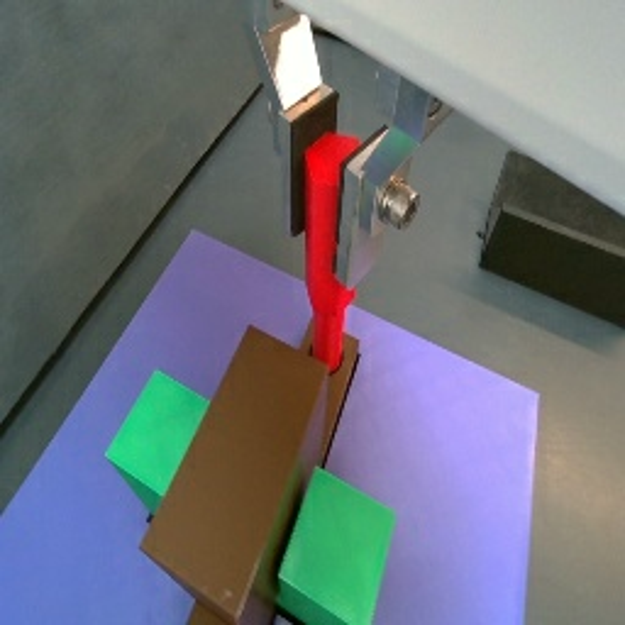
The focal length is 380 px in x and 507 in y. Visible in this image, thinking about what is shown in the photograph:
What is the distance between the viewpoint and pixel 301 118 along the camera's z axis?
128 millimetres

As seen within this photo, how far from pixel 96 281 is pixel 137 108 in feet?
0.409

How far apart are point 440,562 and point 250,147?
13.19 inches

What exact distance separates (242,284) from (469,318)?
0.595ft

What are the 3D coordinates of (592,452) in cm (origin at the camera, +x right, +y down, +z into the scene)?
(19.3, 6.9, 25.4)

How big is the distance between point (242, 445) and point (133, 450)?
5.2 centimetres

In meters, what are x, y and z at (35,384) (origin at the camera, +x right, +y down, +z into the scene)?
(-0.193, 0.037, 0.271)

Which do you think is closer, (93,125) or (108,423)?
(108,423)

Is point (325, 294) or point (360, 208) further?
point (325, 294)

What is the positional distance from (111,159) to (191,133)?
84mm

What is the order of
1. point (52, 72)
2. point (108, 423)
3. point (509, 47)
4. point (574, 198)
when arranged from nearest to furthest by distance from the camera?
point (509, 47) → point (108, 423) → point (52, 72) → point (574, 198)

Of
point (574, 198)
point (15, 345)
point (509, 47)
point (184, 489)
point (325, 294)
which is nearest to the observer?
point (509, 47)

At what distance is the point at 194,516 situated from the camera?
0.102 metres

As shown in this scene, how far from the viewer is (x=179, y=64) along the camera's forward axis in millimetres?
370

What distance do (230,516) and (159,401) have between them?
0.059 meters

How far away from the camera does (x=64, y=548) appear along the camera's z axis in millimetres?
173

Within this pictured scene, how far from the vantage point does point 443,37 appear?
64 mm

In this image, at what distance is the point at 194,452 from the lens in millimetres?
110

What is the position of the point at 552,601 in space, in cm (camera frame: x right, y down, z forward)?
(14.0, 12.1, 21.4)

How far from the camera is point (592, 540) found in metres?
0.229

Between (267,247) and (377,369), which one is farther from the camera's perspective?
(267,247)

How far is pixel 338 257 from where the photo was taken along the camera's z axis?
13.3 cm

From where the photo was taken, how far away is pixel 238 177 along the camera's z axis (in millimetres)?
378
